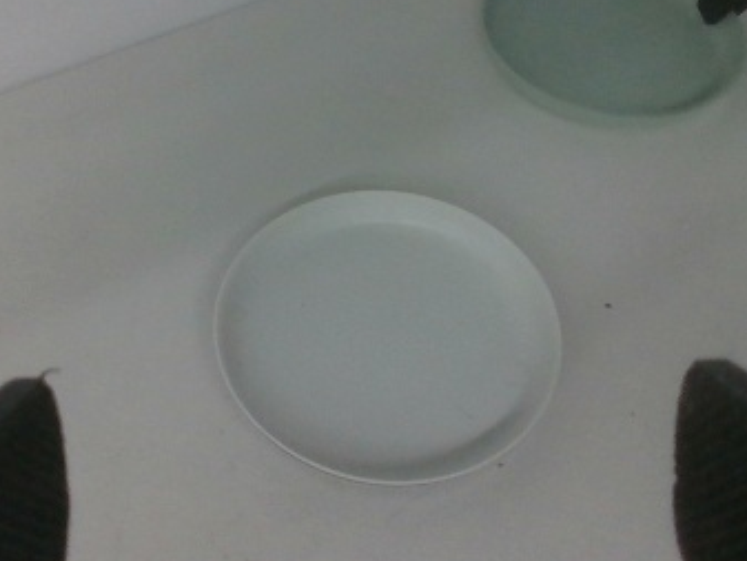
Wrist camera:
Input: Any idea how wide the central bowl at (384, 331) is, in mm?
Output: 188 millimetres
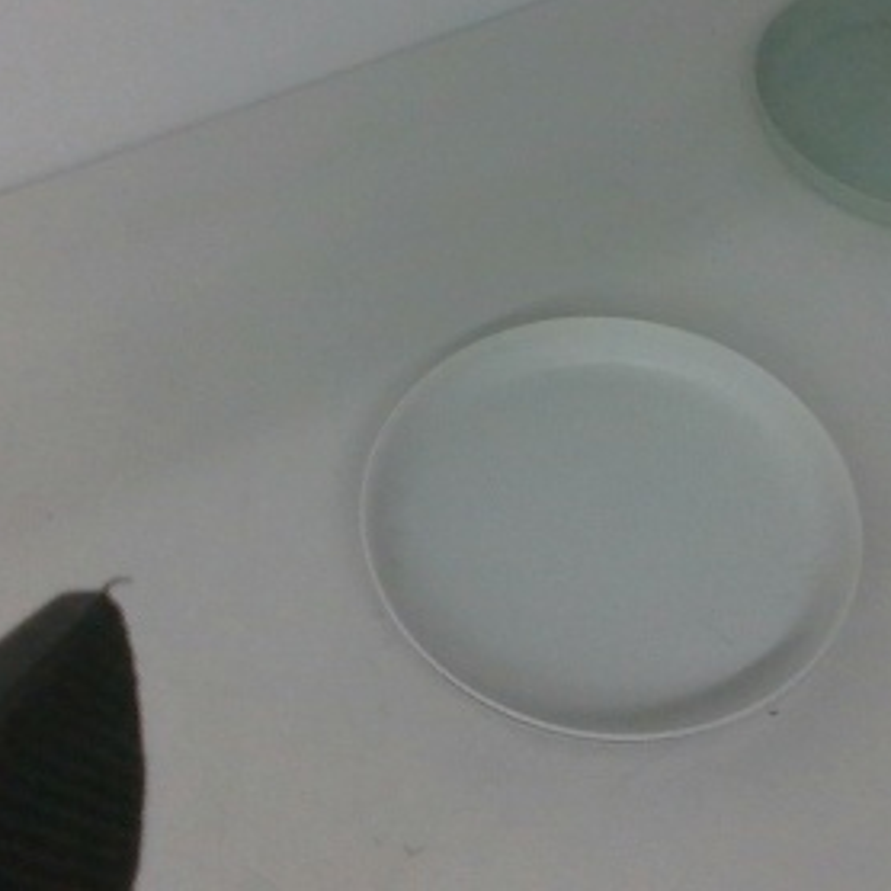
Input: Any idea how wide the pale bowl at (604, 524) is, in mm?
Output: 189 millimetres
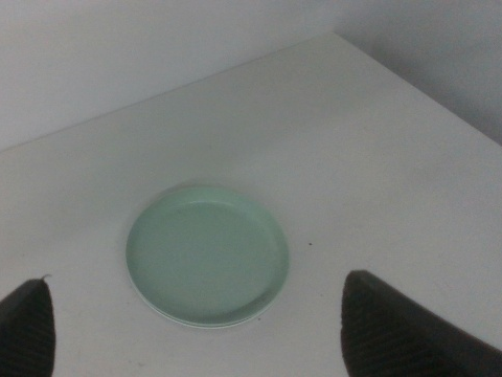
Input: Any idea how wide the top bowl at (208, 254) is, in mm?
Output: 189 millimetres
